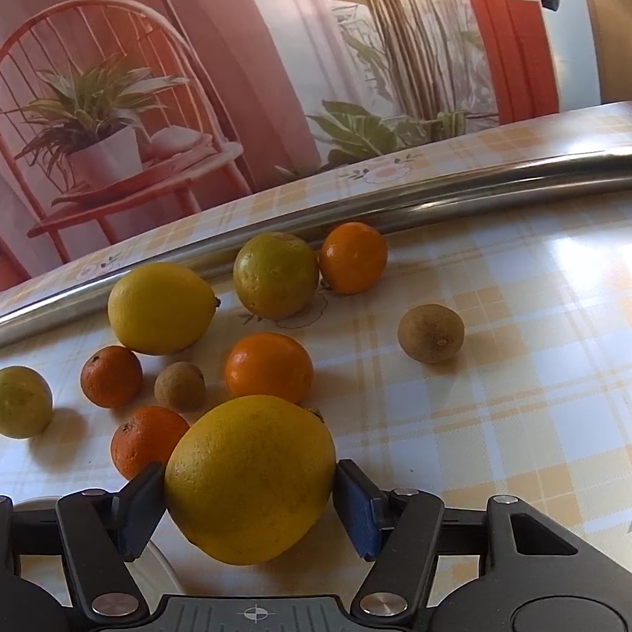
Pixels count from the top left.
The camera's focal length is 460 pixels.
Input: open gripper how much for the lemon at <249, 476> (millimeters)? No need to be exact. Say it as you would aloud.
Output: Forty-four millimetres.
Input: Which is closer: the small orange fruit at <266, 363>, the lemon at <249, 476>?
Output: The lemon.
